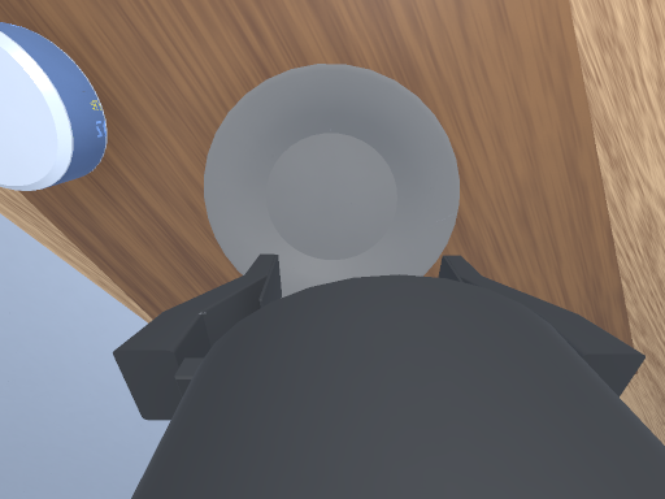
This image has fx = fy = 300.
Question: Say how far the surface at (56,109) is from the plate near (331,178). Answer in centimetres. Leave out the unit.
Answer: 14.9

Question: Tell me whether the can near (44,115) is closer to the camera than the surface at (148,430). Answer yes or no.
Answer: Yes

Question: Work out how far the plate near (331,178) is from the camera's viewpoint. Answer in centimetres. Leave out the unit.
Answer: 19.2

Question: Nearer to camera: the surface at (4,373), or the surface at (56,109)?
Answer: surface at (56,109)

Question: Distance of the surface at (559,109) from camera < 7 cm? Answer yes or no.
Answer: No

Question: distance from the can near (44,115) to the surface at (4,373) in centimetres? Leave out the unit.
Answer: 214.9

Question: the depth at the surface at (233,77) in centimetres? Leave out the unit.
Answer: 17.2

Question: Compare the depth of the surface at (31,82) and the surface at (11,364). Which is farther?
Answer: surface at (11,364)

